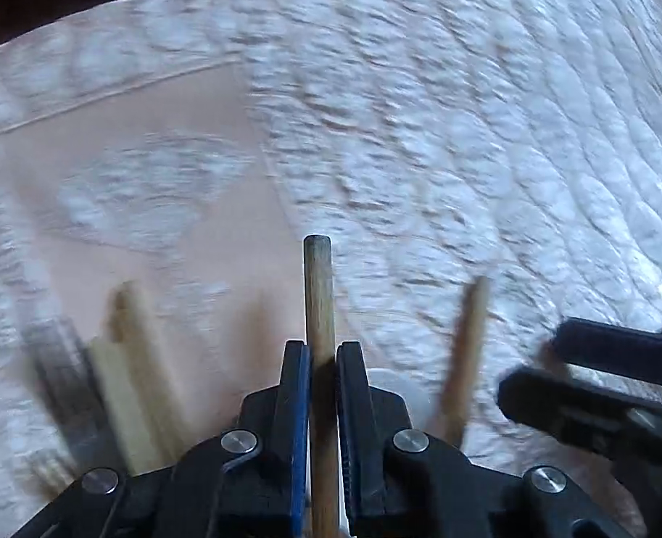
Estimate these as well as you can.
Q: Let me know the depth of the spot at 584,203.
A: Around 0.187m.
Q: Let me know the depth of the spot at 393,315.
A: Around 0.152m.
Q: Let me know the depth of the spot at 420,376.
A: Around 0.146m.
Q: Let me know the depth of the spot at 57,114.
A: Around 0.125m.
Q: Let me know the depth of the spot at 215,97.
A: Around 0.144m.
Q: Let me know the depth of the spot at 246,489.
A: Around 0.072m.
